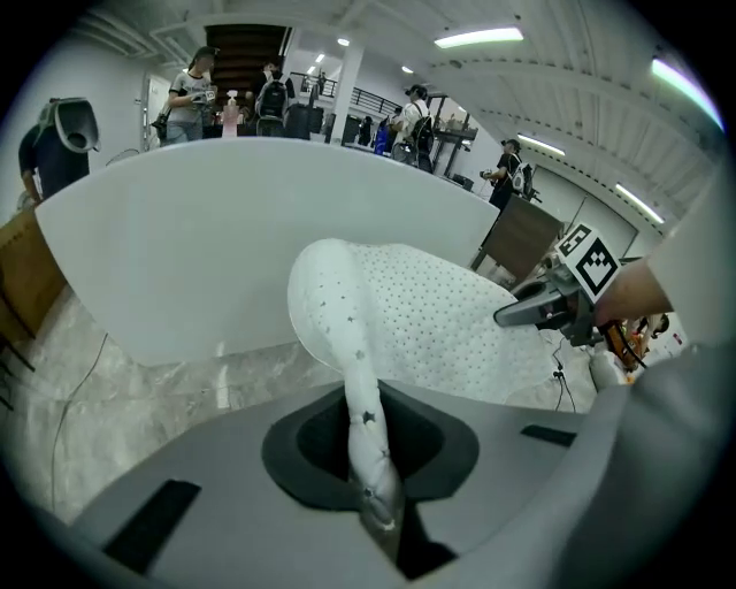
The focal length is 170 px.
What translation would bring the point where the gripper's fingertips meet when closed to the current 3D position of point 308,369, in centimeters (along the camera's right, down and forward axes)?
(-18.9, 19.0, 41.3)

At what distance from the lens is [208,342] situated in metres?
0.399

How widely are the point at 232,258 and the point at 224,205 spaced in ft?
0.352

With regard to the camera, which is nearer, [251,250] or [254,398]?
[251,250]

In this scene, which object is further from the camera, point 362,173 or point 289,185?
point 362,173

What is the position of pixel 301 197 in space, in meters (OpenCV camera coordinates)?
(-0.113, -0.177, 0.279)

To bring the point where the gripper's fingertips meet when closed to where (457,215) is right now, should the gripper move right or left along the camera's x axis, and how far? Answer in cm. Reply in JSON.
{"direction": "right", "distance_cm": 28.4}

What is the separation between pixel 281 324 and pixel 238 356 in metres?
0.202

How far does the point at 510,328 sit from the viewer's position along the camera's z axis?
0.222 meters

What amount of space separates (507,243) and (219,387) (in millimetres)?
1942

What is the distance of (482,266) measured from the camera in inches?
62.78

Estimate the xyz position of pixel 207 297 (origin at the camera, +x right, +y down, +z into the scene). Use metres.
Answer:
(-0.359, 0.006, 0.316)

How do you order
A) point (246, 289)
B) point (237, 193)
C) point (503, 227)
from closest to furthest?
point (237, 193) → point (246, 289) → point (503, 227)

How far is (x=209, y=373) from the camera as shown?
0.413 metres

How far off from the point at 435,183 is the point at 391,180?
0.430 ft

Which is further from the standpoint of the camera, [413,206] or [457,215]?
[457,215]

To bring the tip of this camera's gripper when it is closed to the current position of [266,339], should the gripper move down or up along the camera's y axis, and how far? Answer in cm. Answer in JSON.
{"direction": "down", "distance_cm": 9.1}

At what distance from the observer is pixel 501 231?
1186mm

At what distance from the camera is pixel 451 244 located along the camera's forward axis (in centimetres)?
57.3

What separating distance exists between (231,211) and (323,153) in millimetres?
185

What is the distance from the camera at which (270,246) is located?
1.042ft

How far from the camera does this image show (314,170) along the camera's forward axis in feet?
0.837

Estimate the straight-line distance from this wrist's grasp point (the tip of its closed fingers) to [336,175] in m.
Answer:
0.323

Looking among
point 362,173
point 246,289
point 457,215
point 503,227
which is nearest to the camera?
point 362,173

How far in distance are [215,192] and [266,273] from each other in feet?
0.625

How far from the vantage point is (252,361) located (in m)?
0.486

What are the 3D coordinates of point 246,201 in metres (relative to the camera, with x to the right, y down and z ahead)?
(-0.199, -0.158, 0.239)
